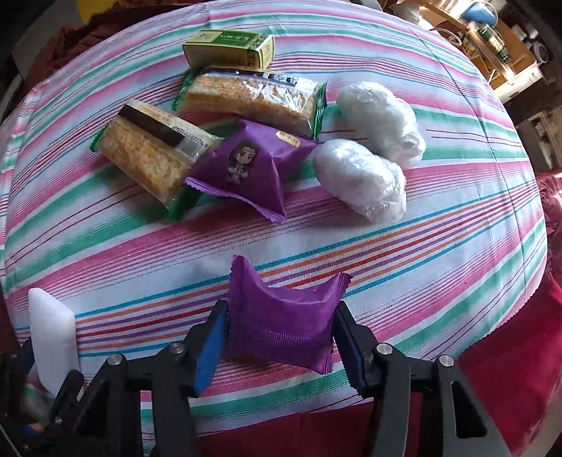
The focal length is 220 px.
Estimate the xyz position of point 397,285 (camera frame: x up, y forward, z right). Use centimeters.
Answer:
(-3.7, 13.3, 8.0)

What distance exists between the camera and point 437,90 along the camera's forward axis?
185mm

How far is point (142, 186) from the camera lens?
0.390ft

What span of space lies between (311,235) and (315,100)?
93 millimetres

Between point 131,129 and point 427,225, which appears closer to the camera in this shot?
point 131,129

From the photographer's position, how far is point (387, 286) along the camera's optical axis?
5.20 inches

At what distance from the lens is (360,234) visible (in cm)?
13.8

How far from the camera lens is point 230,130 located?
5.66 inches

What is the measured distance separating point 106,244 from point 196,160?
88mm

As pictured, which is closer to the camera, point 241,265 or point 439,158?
point 241,265

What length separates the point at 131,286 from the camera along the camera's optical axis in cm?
11.6

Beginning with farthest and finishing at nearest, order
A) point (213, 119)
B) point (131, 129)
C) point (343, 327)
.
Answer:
point (213, 119) > point (131, 129) > point (343, 327)

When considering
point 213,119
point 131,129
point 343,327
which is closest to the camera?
point 343,327

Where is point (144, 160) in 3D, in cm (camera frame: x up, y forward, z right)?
(4.5, 11.5, -8.5)

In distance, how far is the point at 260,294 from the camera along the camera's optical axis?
0.098 meters

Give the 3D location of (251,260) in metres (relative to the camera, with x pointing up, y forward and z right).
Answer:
(-0.019, 0.128, -0.017)

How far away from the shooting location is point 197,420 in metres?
0.101

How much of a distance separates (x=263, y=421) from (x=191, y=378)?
0.310 ft

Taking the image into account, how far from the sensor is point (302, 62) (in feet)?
0.538

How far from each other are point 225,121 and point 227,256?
0.320 ft

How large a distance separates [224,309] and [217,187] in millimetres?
63

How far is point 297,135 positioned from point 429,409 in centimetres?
15.7

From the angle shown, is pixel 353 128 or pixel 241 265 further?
pixel 353 128
